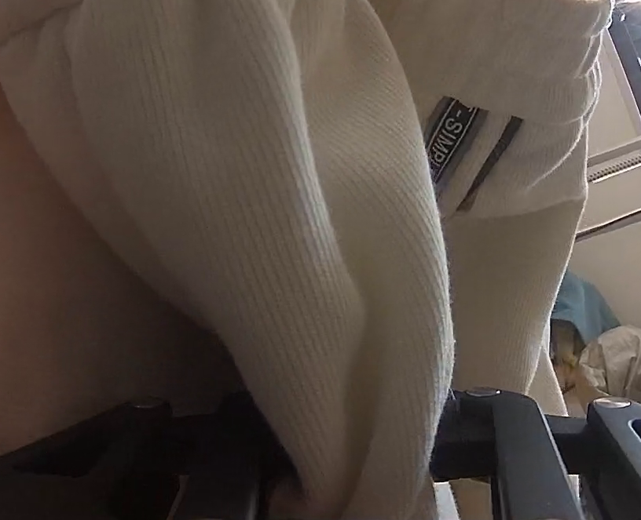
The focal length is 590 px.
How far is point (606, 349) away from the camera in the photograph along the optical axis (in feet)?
4.024

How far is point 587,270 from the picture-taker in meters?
1.504

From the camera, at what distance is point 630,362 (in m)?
1.197

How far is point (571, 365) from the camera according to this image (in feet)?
4.022
